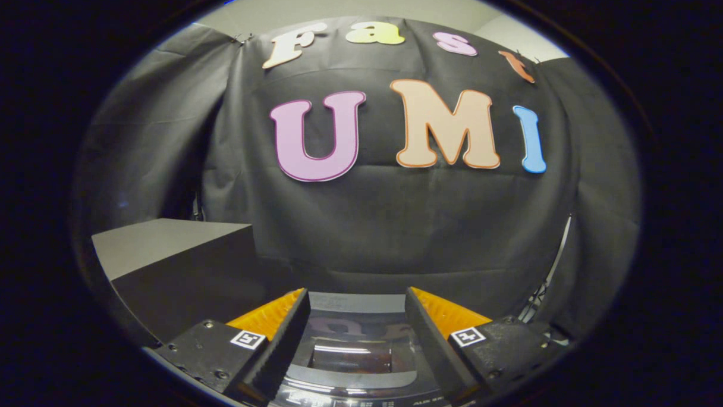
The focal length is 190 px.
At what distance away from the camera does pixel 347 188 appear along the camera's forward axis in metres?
0.541

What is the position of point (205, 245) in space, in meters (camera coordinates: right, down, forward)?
(-0.224, 0.065, 0.206)

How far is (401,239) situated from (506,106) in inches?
25.60

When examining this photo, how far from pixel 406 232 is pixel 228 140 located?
0.728 m

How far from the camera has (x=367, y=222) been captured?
554 millimetres

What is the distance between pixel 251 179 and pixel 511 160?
0.870 m

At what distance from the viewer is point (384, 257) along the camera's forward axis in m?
0.564

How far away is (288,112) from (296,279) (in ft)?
2.134

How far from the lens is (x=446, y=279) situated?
555 millimetres

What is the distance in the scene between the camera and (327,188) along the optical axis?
1.812ft

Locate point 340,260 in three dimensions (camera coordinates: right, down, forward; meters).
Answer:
(-0.067, 0.204, 0.586)

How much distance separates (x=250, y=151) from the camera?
571 millimetres

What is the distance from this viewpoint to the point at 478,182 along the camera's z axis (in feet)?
1.636

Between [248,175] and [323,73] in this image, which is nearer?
[323,73]

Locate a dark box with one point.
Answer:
(173, 259)

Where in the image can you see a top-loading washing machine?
(357,401)

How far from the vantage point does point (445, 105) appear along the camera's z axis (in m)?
0.449

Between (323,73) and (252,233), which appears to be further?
(323,73)

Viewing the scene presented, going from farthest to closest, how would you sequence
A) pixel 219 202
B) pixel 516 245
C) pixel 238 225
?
pixel 219 202, pixel 516 245, pixel 238 225
